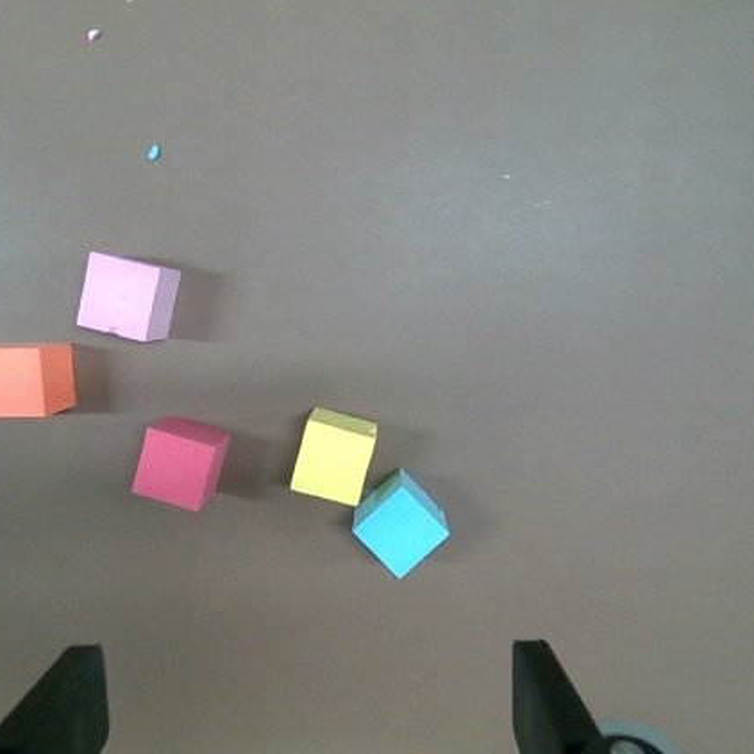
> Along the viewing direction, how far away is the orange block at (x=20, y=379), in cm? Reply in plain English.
The orange block at (x=20, y=379) appears at a camera distance of 57.6 cm.
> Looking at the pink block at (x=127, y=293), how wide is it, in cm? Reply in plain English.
The pink block at (x=127, y=293) is roughly 7.3 cm across.
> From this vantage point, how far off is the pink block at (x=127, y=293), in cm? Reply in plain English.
The pink block at (x=127, y=293) is at a depth of 56.2 cm.
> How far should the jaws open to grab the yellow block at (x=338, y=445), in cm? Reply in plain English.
The real width of the yellow block at (x=338, y=445) is roughly 5.8 cm.
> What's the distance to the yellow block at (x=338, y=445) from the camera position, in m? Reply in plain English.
The z-distance from the camera to the yellow block at (x=338, y=445) is 0.572 m.
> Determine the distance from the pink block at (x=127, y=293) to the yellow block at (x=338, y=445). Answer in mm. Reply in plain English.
The actual distance between the pink block at (x=127, y=293) and the yellow block at (x=338, y=445) is close to 212 mm.
